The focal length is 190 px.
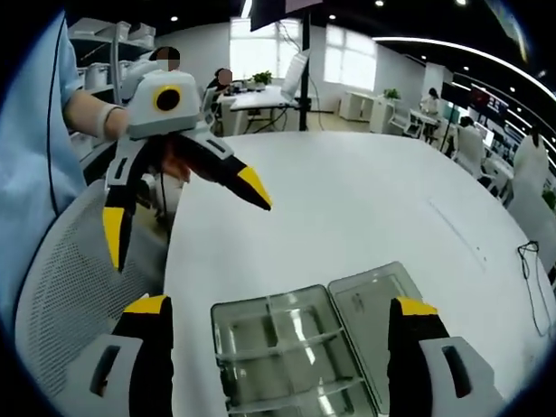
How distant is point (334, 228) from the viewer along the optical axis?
30.8cm

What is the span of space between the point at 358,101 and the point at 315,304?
187.85 inches

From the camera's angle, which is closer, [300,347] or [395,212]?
[300,347]

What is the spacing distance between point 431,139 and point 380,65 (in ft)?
8.204

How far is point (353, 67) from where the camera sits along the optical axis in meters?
3.607

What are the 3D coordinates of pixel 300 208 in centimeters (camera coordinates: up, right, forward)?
(0.1, 4.1, 34.9)

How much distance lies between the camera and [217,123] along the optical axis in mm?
2573

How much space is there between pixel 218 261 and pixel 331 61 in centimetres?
516.4

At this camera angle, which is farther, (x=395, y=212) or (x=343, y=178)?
(x=343, y=178)

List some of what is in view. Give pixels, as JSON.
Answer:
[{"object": "grey chair", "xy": [69, 293]}]

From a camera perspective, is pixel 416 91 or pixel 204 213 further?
pixel 416 91

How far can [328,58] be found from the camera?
3515mm

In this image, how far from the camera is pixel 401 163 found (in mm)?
541

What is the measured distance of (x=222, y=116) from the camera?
90.96 inches

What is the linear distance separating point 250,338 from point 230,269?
0.328ft

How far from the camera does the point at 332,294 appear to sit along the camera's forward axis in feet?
0.589

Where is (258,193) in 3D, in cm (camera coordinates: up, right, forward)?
(1.5, -2.0, 18.8)

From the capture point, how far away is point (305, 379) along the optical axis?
13.5 centimetres
